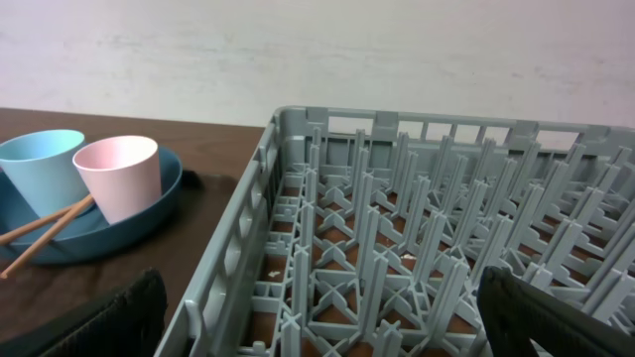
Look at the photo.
Question: If I widen the canvas only on the side opposite where the cup lies relative to the gripper, do I extend the left or right edge?
a. left
b. right
Answer: b. right

Question: If you covered the left half of this photo with your hand, would most of the blue plate at pixel <91, 238> still be visible?
a. no
b. yes
Answer: a. no

Question: Is the right half of the image free of the cup?
a. yes
b. no
Answer: a. yes

